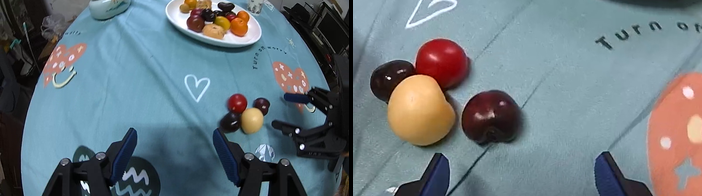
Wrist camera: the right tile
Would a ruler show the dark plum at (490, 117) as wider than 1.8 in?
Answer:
no
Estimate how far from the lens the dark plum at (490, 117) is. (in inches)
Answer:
5.3 in from the camera.
